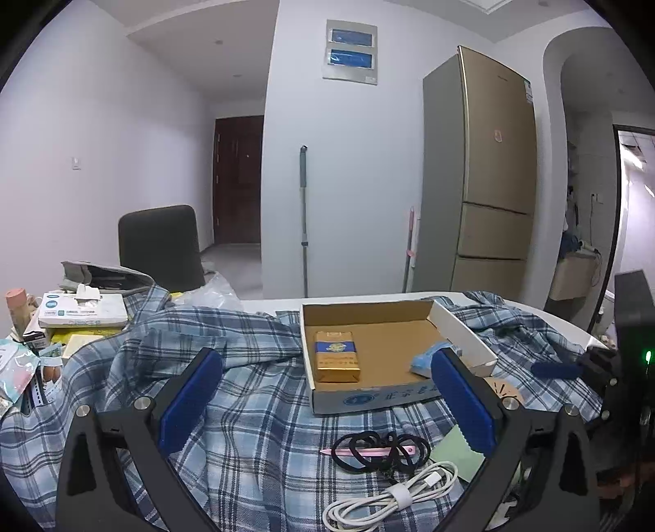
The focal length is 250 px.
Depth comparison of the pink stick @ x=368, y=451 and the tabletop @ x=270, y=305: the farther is the tabletop.
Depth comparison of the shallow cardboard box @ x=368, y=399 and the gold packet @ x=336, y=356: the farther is the gold packet.
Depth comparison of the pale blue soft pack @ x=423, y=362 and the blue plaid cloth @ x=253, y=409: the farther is the pale blue soft pack.
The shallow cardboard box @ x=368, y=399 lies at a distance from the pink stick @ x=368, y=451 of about 2.2 inches.
